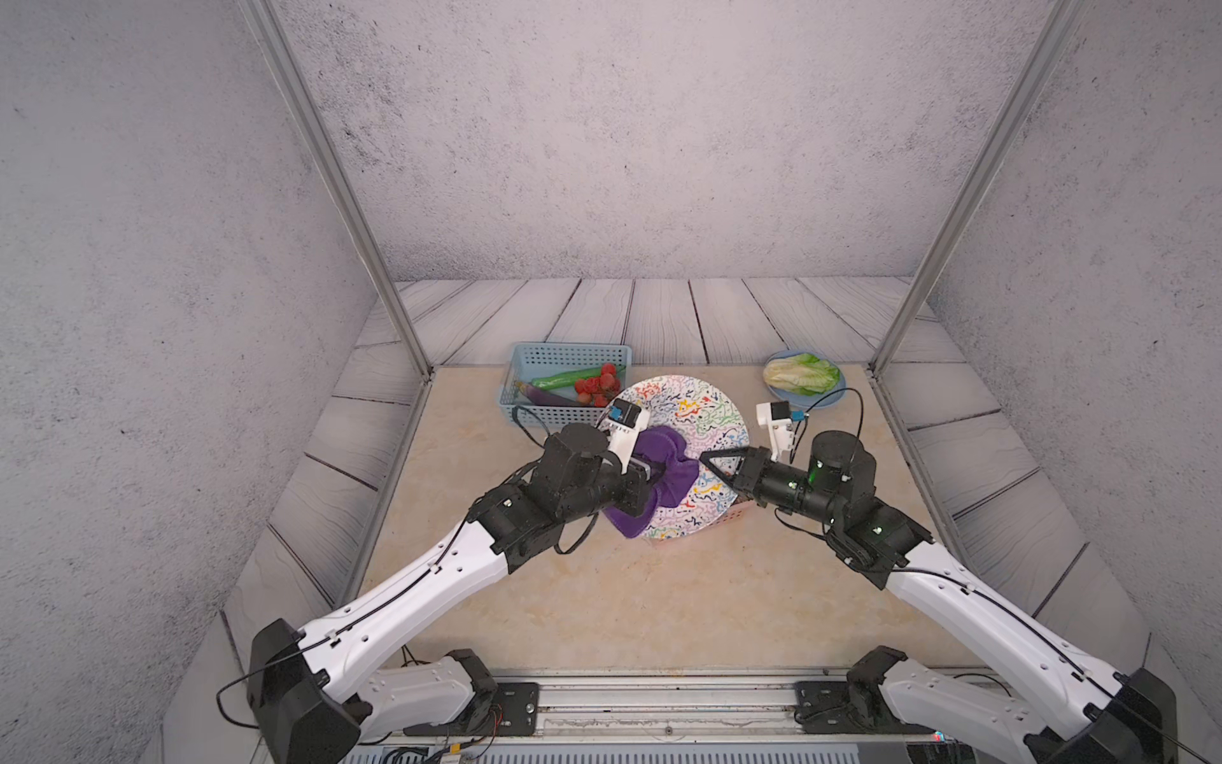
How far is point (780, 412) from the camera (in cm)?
67.6
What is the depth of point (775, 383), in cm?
114.9
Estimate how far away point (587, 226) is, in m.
0.991
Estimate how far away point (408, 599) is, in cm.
44.3
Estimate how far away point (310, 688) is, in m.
0.386
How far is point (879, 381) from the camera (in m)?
1.263
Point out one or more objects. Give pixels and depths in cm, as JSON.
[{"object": "green cucumber", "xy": [606, 370], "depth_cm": 116.9}, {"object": "purple eggplant", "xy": [538, 394], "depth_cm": 116.1}, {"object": "green lettuce head", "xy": [809, 374], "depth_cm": 113.1}]
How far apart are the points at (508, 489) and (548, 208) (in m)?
0.638
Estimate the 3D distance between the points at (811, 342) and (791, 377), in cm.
15.8
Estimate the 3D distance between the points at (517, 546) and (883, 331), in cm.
107.6
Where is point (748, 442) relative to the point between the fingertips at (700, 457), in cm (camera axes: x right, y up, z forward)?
6.6, 2.4, -1.6
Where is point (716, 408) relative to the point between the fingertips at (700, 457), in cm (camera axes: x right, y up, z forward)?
2.8, 7.2, 2.4
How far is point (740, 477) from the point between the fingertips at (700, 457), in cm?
9.3
